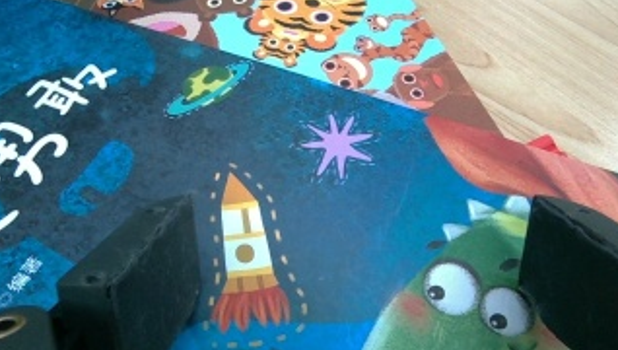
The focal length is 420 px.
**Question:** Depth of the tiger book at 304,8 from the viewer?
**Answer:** roughly 166 mm

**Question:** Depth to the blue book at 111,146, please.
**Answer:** roughly 125 mm

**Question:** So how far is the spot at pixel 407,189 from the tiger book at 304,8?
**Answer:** roughly 91 mm

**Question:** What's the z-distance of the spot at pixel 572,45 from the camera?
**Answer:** roughly 181 mm

